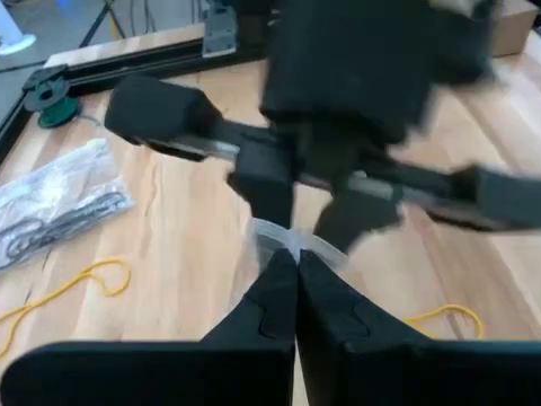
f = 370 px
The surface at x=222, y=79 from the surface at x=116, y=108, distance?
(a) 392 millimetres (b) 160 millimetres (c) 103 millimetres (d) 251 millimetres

(a)

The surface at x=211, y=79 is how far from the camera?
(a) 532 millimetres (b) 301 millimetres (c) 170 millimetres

(a)

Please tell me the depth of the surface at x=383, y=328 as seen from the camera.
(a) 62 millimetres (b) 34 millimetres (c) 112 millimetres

(a)

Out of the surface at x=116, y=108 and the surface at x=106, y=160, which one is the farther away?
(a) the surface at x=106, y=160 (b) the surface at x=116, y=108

(a)

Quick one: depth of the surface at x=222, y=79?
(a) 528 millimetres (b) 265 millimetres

(a)

